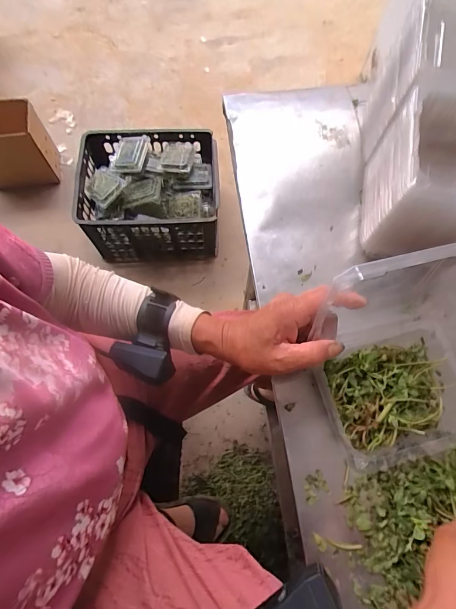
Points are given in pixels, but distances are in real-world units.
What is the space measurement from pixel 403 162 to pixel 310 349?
178 millimetres

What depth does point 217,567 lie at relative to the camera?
328 millimetres

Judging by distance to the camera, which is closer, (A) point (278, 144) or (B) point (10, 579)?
(B) point (10, 579)

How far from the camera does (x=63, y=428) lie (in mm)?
279

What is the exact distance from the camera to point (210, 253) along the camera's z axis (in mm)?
1286

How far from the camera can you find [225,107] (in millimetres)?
477

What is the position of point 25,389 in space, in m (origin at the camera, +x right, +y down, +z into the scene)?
(-0.143, 0.060, 0.238)

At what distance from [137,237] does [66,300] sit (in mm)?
836

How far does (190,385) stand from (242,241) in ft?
3.48

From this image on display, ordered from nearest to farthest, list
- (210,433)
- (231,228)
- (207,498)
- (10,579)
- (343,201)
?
(10,579) → (343,201) → (207,498) → (210,433) → (231,228)

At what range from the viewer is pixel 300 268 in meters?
0.40

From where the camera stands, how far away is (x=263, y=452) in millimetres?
1057

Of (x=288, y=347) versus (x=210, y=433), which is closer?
(x=288, y=347)

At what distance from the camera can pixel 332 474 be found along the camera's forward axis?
32.4 cm

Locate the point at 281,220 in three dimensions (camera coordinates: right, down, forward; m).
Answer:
(0.067, -0.106, 0.421)

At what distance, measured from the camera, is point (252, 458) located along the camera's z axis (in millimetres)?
1039

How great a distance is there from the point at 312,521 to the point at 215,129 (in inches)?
61.49

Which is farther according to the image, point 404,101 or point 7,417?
point 404,101

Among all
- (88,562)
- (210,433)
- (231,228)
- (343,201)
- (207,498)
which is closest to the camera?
(88,562)

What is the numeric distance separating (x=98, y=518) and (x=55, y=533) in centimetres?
5.3

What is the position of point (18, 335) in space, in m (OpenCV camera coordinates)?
(-0.167, 0.025, 0.267)

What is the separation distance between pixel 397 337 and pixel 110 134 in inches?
48.40

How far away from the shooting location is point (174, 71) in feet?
5.40
